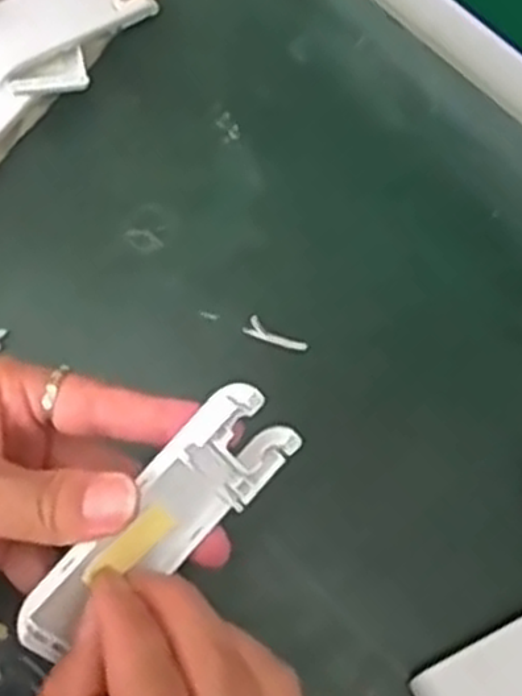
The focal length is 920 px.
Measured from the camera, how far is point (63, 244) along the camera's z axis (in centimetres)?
45.6

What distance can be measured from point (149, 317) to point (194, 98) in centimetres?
12.0

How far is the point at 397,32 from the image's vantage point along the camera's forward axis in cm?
48.2

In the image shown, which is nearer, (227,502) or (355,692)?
(227,502)

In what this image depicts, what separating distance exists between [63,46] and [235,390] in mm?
245

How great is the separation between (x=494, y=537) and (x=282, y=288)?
0.152 metres

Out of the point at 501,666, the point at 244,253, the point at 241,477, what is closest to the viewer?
the point at 241,477

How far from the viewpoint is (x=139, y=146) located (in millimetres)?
471

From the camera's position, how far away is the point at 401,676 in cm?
42.3

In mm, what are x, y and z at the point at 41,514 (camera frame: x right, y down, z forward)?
(-67, 51, 285)

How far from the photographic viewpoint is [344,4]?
48.4cm

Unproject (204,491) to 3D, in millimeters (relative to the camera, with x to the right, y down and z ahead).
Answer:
(-19, 48, 318)

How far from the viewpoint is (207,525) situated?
32.0 cm

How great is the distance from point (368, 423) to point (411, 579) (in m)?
0.071

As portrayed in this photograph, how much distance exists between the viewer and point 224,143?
474 millimetres

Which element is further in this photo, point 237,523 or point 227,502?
point 237,523

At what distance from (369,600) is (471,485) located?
7.0 cm

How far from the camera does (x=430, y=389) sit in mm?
443

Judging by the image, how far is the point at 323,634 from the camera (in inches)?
16.67

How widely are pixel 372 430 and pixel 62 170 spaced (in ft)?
0.667

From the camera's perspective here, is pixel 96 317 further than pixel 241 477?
Yes

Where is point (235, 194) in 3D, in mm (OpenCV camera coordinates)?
(-13, -79, 470)

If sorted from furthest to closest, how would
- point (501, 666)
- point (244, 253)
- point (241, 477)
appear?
point (244, 253) → point (501, 666) → point (241, 477)
